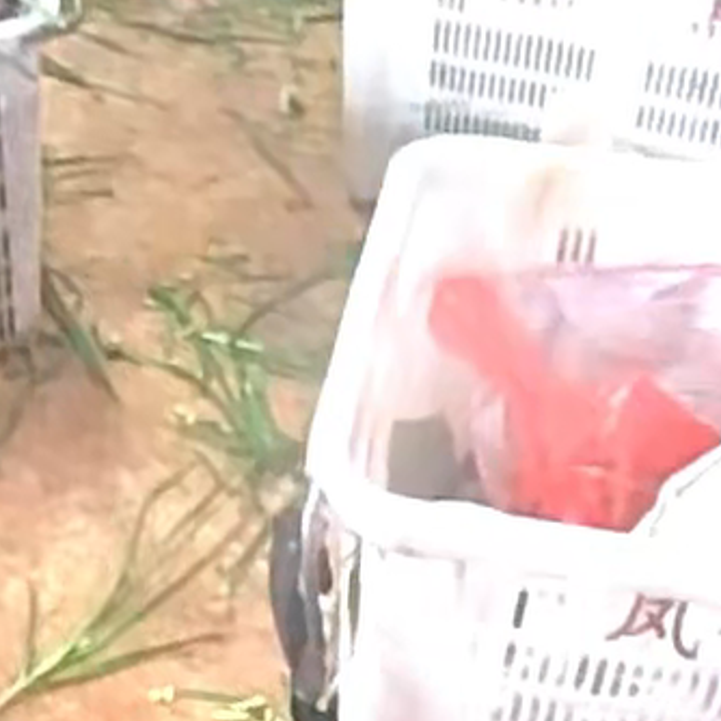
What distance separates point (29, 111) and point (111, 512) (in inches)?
14.42

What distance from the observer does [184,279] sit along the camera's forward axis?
1723 mm

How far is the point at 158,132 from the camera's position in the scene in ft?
6.535

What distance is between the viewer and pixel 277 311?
170.6cm

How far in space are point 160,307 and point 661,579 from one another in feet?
2.859

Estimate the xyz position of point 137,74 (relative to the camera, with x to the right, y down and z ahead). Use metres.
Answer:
(-0.303, -0.384, 2.121)

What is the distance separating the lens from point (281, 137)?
2015 millimetres

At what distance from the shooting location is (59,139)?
192.9 centimetres

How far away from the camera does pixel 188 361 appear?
1592 mm

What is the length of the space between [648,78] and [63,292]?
2.123ft

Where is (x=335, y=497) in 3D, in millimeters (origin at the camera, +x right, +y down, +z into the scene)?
(-15, 80, 899)

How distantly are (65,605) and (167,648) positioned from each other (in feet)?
0.318

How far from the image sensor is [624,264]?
1271 millimetres

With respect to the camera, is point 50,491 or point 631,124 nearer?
point 50,491

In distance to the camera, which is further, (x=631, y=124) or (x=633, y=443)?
(x=631, y=124)

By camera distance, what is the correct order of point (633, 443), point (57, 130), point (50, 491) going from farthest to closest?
point (57, 130)
point (50, 491)
point (633, 443)

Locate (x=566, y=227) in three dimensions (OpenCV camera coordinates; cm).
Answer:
(16.2, -10.3, 126.7)

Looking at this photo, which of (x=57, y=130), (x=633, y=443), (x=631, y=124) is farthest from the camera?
(x=57, y=130)

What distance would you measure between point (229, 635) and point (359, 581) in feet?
1.338

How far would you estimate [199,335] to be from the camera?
1625 mm

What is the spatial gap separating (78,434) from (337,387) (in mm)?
560

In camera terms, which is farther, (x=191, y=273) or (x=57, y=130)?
(x=57, y=130)

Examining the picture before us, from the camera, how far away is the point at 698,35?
1.626 meters
